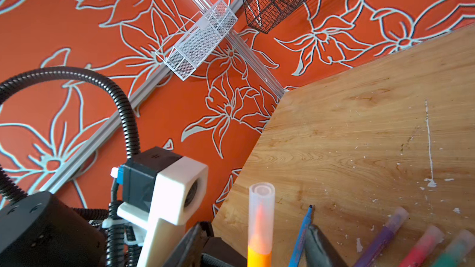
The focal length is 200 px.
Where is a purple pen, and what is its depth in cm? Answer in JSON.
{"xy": [385, 236], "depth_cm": 29.2}
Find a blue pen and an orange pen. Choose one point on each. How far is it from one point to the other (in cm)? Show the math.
Blue pen: at (295, 259), depth ~ 36.9 cm
Orange pen: at (261, 191), depth ~ 11.4 cm
Difference in the image plane ~ 21.3 cm
Depth difference = 36.9 - 11.4 = 25.5 cm
Straight-line distance = sqrt(difference in the image plane**2 + depth difference**2) = sqrt(21.3**2 + 25.5**2) = 33.2 cm
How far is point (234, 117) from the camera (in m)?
0.826
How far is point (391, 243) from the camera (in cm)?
29.1
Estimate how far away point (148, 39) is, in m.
0.681
